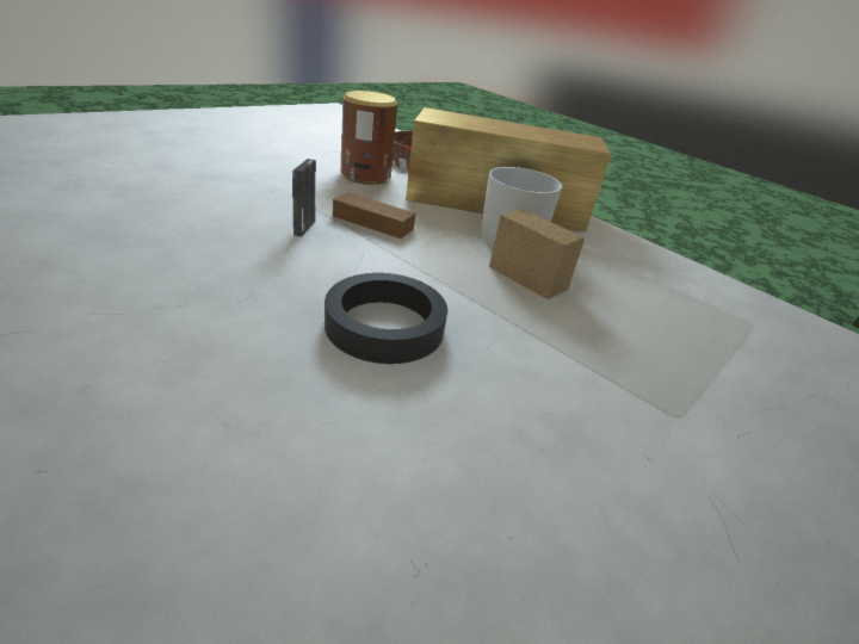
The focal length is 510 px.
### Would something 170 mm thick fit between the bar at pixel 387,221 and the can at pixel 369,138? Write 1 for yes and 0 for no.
0

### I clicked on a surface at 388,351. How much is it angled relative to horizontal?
90 degrees

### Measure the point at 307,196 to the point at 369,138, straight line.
179 mm

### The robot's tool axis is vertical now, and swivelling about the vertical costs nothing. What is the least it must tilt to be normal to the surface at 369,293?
90 degrees

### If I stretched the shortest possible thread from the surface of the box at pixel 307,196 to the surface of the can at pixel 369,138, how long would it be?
147 mm

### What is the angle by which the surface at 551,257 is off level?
90 degrees

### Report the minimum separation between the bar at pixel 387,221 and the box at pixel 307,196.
27 mm

